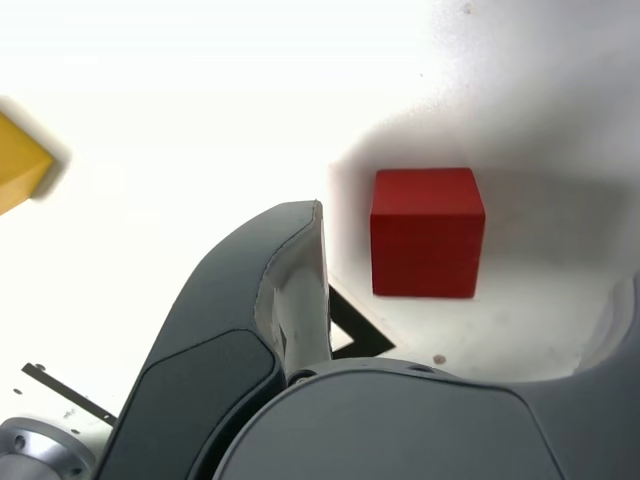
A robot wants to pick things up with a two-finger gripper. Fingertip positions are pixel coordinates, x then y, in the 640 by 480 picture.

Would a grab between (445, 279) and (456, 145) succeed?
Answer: Yes

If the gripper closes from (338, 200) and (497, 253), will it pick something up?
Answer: Yes

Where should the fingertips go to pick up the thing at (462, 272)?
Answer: [[351, 219], [498, 219]]

